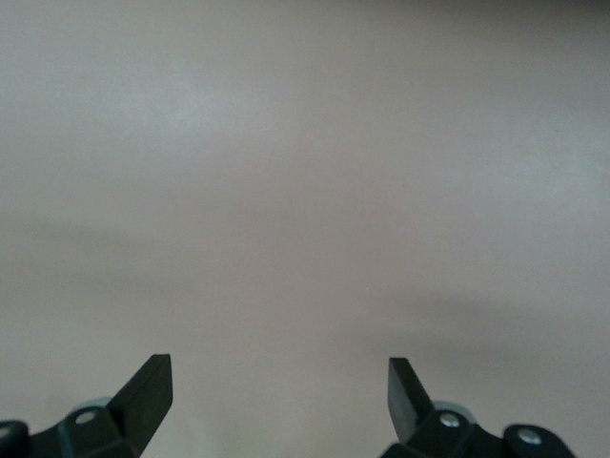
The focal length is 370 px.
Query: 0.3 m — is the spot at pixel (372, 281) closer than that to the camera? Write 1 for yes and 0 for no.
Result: 0
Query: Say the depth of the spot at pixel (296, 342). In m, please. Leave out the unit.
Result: 0.608
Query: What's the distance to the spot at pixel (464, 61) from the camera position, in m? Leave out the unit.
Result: 0.538
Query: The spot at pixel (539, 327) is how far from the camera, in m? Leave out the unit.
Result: 0.576
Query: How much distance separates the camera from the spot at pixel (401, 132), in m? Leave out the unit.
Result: 0.556
